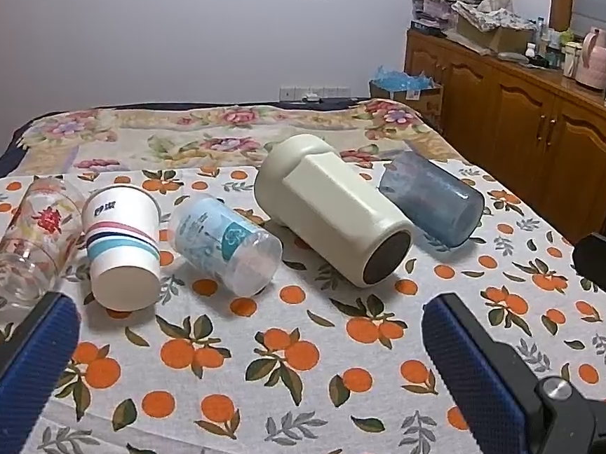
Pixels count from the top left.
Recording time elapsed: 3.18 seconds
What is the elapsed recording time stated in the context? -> 3.18 seconds
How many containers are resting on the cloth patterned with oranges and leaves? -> Five containers
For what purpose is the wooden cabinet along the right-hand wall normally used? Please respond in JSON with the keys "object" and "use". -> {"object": "wooden cabinet", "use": "storing household items"}
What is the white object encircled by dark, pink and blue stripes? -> It is a cup.
Out of the big cream mug located at 337,218 and the dark blue tumbler located at 432,204, which is closer in? -> big cream mug
